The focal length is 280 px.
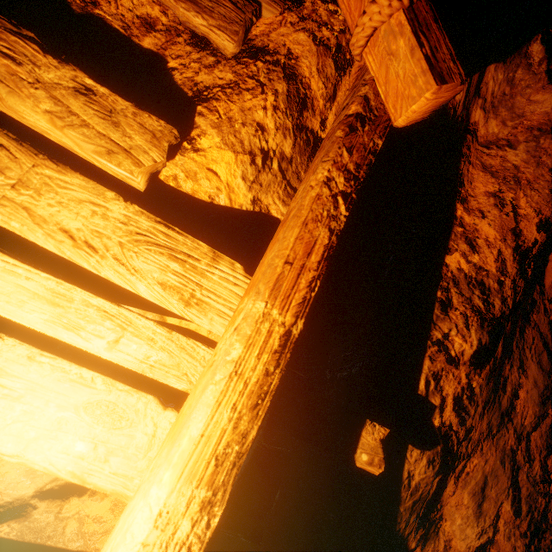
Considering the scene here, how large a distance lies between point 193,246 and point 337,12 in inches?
45.4

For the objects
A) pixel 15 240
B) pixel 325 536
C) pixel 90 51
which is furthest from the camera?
pixel 325 536

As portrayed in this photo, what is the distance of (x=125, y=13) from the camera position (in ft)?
3.73

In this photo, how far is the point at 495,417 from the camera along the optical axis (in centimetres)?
170

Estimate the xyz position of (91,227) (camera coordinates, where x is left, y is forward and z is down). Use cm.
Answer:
(55, 82, -14)

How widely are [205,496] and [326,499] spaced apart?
1.03 m

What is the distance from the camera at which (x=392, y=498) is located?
1.34 m

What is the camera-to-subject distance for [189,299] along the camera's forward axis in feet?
2.88

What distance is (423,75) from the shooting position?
31.6 inches

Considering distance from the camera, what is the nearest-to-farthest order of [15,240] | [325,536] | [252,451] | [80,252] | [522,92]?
[252,451]
[80,252]
[15,240]
[325,536]
[522,92]

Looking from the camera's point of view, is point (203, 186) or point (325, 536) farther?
point (325, 536)

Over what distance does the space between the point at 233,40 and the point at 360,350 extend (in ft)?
4.67

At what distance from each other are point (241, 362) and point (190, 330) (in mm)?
695

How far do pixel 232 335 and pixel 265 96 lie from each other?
3.17 ft

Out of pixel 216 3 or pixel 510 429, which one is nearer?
pixel 216 3

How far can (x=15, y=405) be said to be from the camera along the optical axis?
0.69 meters

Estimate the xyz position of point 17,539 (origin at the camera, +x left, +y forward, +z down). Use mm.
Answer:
(1058, 1131, 1080)

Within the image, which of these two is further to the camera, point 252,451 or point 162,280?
point 162,280

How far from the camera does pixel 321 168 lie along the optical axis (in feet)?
2.65

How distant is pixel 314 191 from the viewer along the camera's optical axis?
78 centimetres

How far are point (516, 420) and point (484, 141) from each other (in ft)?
5.84

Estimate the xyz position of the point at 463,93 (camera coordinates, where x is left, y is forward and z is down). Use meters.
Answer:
(-0.95, 1.39, -0.92)

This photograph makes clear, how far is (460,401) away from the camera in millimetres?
1452
